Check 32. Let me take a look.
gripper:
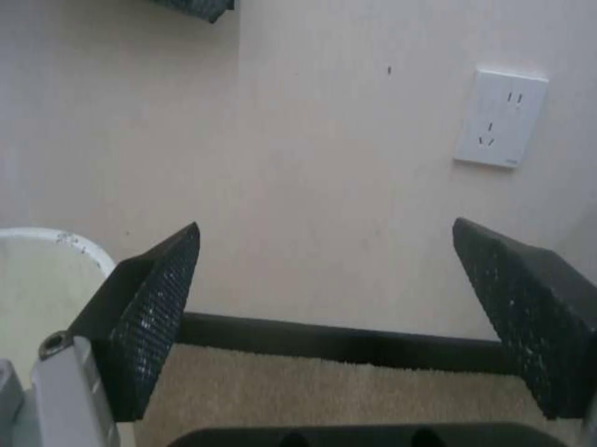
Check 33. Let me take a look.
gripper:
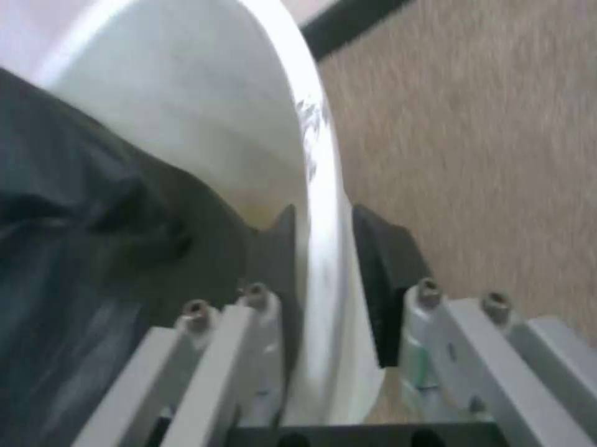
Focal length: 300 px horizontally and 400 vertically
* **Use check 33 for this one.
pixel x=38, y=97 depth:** 16.8 cm.
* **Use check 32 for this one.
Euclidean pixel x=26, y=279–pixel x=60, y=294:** 3.1 cm.
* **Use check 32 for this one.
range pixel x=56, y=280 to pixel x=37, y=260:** 2.1 cm.
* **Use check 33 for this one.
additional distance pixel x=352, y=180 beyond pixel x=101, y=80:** 18.2 cm.
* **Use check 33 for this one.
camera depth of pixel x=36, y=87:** 17.1 cm.
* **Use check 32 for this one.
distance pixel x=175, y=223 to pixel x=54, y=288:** 18.7 cm.
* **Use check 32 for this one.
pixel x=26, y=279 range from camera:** 28.9 cm.
